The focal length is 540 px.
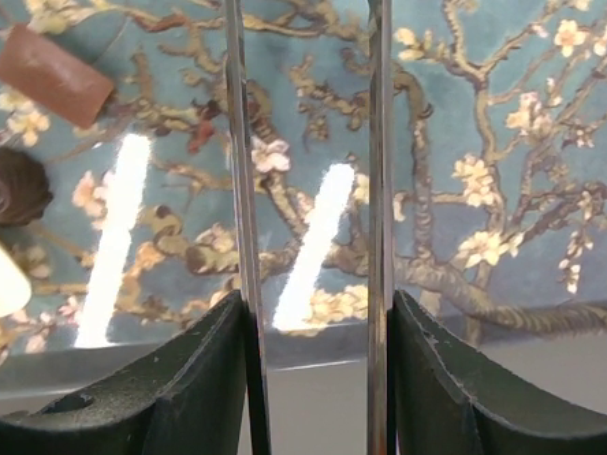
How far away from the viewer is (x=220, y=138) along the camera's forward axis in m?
0.219

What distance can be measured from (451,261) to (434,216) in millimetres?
25

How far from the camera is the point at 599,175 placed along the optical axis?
0.255 m

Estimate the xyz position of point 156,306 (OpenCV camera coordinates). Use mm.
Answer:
(-62, 34, 232)

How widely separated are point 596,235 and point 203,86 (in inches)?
8.03

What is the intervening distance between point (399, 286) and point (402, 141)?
6.8 cm

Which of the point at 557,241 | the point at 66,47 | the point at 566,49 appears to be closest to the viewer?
the point at 66,47

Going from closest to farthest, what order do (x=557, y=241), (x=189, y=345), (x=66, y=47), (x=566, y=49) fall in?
(x=189, y=345), (x=66, y=47), (x=566, y=49), (x=557, y=241)

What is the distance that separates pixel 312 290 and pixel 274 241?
2.9 centimetres

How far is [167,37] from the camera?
0.679 feet

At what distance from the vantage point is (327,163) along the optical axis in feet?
0.752

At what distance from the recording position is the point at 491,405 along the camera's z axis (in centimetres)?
7.3

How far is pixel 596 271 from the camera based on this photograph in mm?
269

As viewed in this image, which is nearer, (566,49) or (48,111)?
(48,111)

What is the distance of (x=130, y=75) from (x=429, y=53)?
122 millimetres

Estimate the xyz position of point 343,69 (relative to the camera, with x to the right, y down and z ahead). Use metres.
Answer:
(0.017, -0.066, 0.221)

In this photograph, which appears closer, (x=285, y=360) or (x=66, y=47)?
(x=66, y=47)

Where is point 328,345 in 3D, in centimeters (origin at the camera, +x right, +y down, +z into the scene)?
(1.2, 5.5, 24.8)

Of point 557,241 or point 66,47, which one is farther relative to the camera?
point 557,241

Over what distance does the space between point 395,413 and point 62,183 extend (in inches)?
6.21

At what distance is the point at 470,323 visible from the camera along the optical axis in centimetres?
25.8

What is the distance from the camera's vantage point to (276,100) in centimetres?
21.9

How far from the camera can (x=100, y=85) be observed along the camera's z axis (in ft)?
0.632
